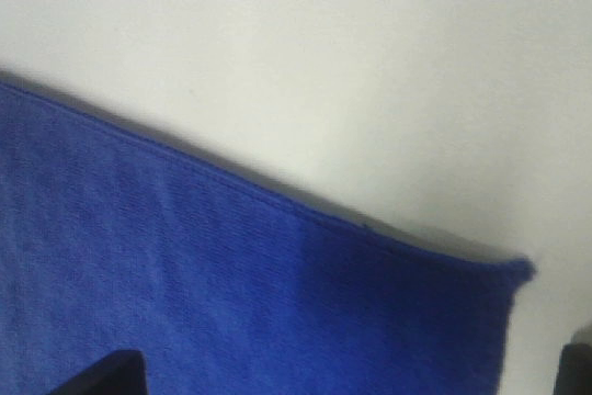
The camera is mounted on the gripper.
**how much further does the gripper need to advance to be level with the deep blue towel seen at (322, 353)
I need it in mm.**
38 mm

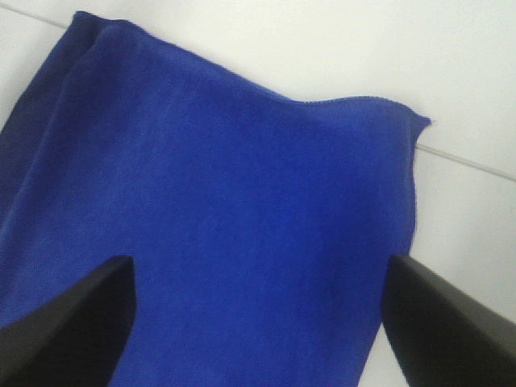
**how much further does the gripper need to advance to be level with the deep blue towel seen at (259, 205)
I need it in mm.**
147 mm

